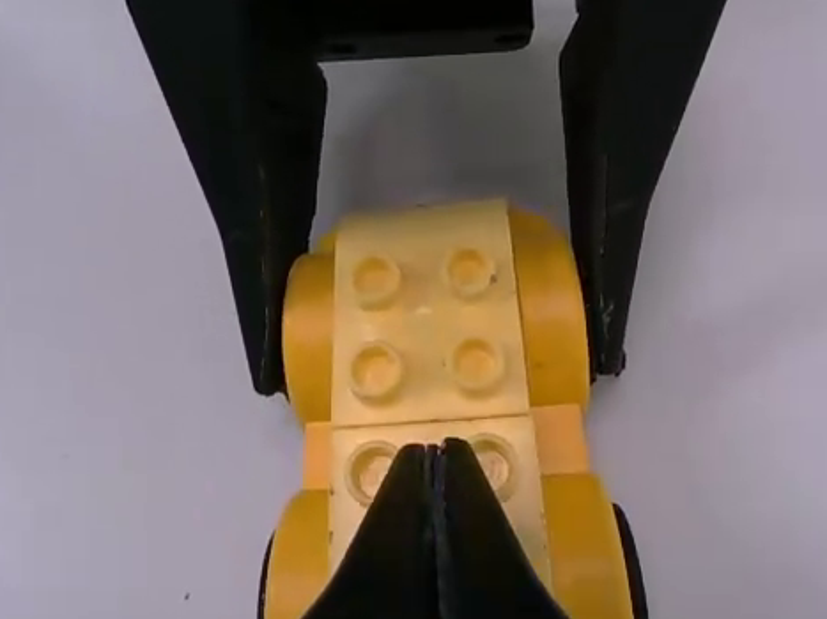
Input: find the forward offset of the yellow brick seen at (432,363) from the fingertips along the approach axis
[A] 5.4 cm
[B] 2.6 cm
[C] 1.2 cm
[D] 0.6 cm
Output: [B] 2.6 cm
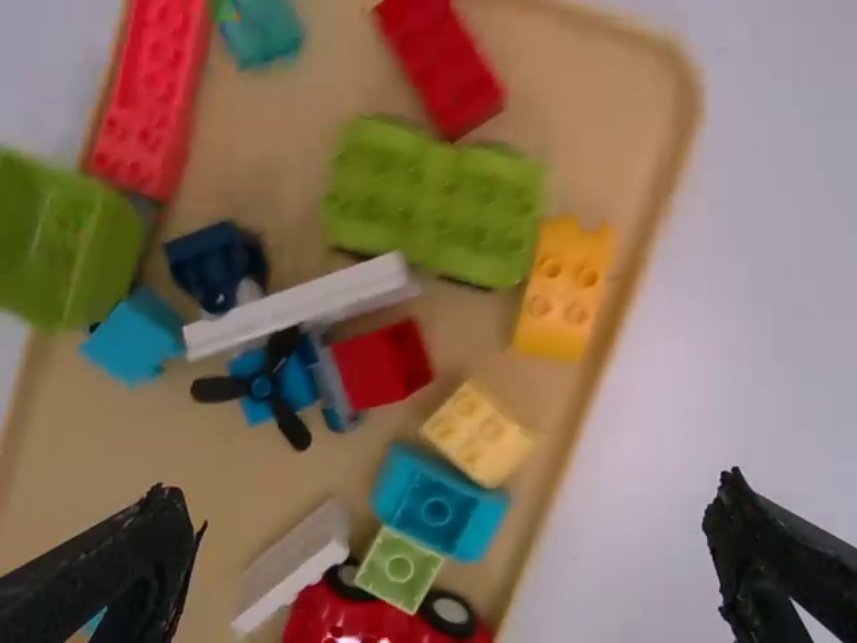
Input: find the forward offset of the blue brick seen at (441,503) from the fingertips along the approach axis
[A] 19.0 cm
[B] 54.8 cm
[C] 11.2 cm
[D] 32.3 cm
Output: [C] 11.2 cm
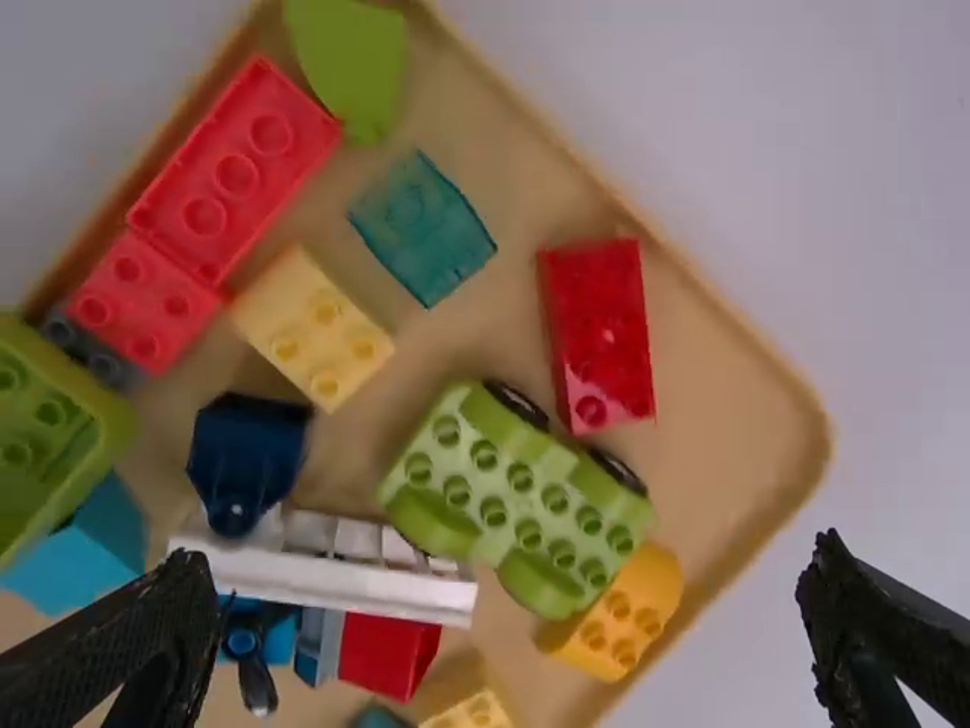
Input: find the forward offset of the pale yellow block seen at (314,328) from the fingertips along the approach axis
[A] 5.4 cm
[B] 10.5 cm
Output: [B] 10.5 cm
